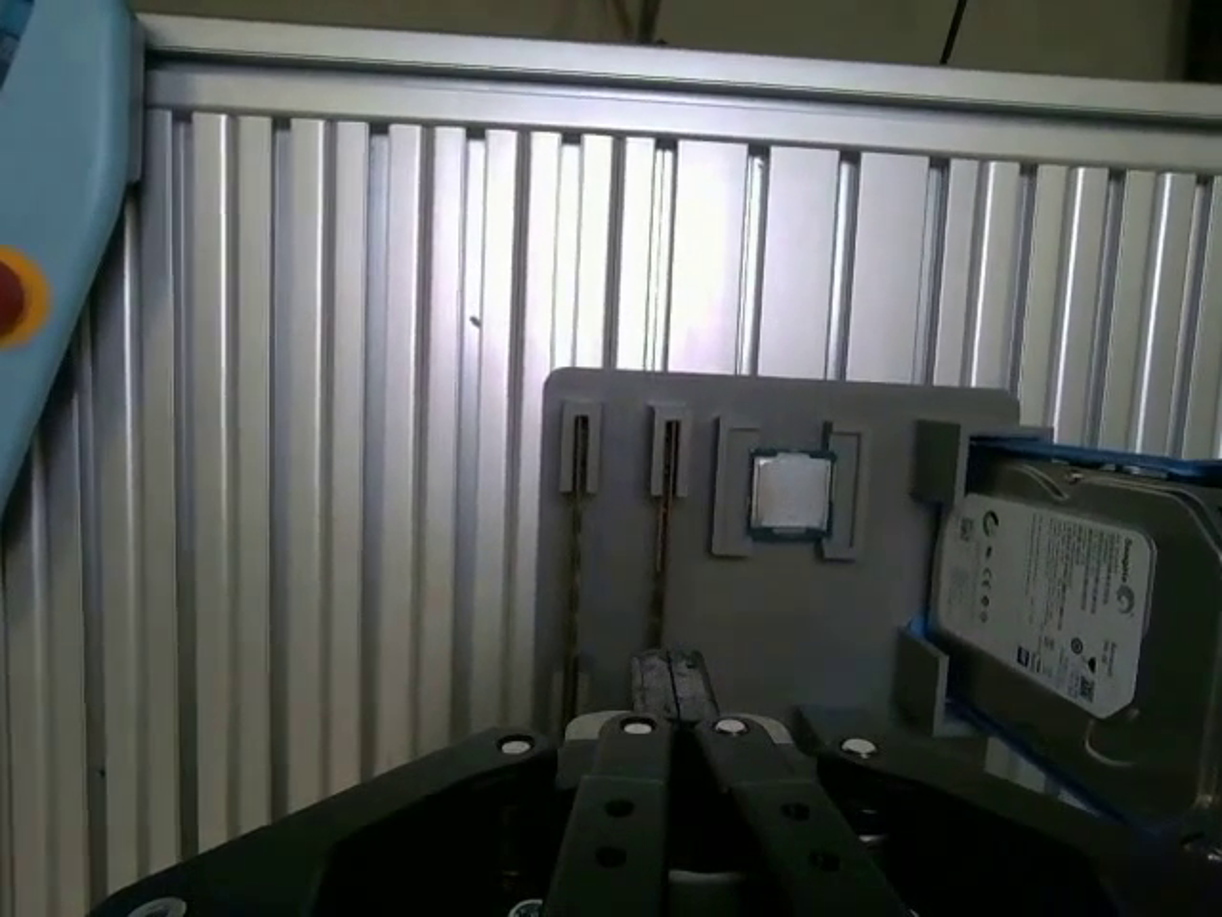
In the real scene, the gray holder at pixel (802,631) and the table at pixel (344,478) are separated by 0.209 meters, point to point.
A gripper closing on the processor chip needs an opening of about 0.033 meters.
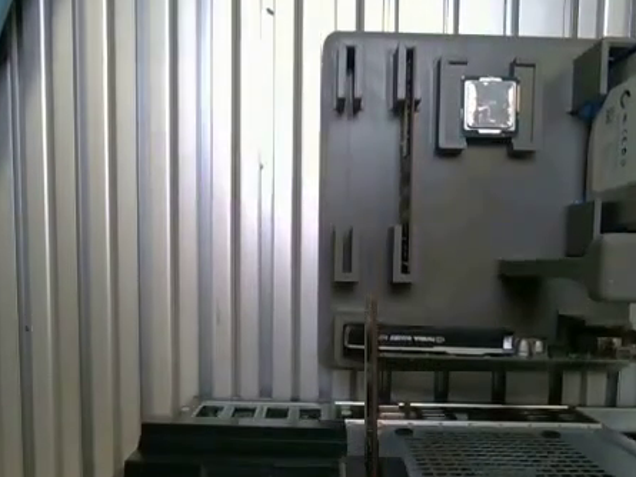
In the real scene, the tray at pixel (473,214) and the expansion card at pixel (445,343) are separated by 0.109 meters, point to point.
